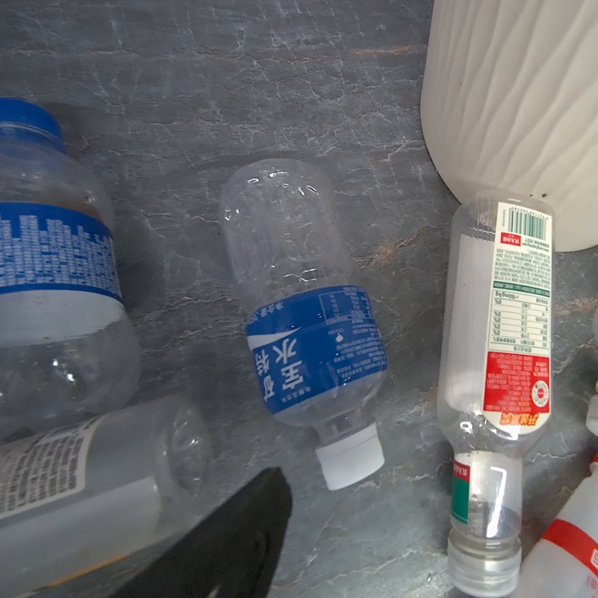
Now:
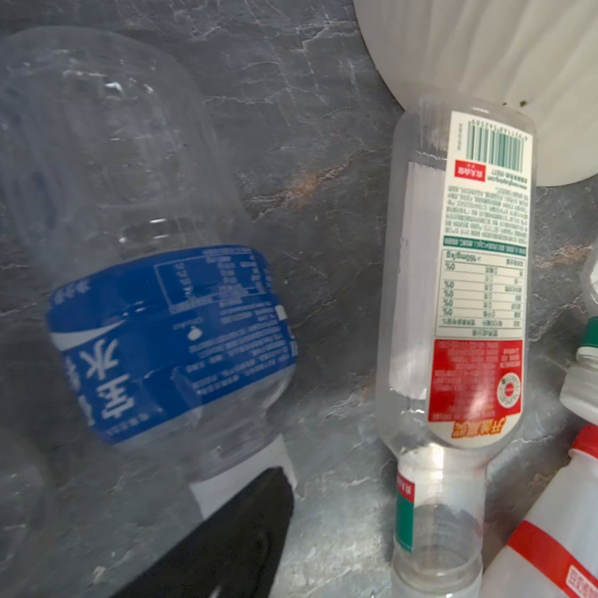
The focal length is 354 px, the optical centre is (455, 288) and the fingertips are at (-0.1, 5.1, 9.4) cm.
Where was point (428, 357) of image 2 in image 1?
[483, 364]
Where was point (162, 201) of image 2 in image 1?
[322, 256]
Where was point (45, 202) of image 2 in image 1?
[257, 257]
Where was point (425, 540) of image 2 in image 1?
[477, 512]
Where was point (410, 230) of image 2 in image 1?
[469, 278]
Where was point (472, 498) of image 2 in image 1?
[513, 479]
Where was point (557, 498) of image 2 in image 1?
[582, 499]
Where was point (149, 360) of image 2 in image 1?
[313, 353]
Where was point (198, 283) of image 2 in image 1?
[341, 307]
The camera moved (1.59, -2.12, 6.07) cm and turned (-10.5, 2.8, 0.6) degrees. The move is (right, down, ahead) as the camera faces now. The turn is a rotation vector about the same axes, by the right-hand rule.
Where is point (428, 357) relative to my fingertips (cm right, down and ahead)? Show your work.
Match in image 1: (483, 364)
Lens distortion: small
Corrected for the turn = (483, 364) rotated by (10.5, -2.8, -0.6) degrees = (466, 298)
Parallax in y = 298 − 357 = -59 px
Pixels from centre = 298 − 288 = 10 px
Depth = (focal length × move down − pixels from centre × move ahead) / parallax = (354 × (-2.12) − 10 × 6.07) / (-59) = (-750.48 − 60.7) / (-59) = -811.18 / (-59) = 13.7 cm
Right of the camera ≈ -1.0 cm
Down from the camera ≈ 2.5 cm
From the fingertips = (right, down, depth) − fingertips = (-1.0, 2.5, 13.7) − (-0.1, 5.1, 9.4) = (-0.9, -2.6, 4.3) cm
Between the fingers? no
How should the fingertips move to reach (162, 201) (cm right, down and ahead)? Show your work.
Match in image 1: (322, 256)
Lens distortion: small
Corrected for the turn = (322, 256) rotated by (10.5, -2.8, -0.6) degrees = (296, 189)
Parallax in x = 296 − 162 = 134 px
Pixels from centre = 296 − 455 = -159 px
Depth = (focal length × move right − pixels from centre × move ahead) / parallax = (354 × 1.59 − (-159) × 6.07) / 134 = (562.86 − (-965.13)) / 134 = 1527.99 / 134 = 11.4 cm
Right of the camera ≈ -9.5 cm
Down from the camera ≈ -2.6 cm
From the fingertips = (right, down, depth) − fingertips = (-9.5, -2.6, 11.4) − (-0.1, 5.1, 9.4) = (-9.4, -7.7, 2.0) cm
Between the fingers? no
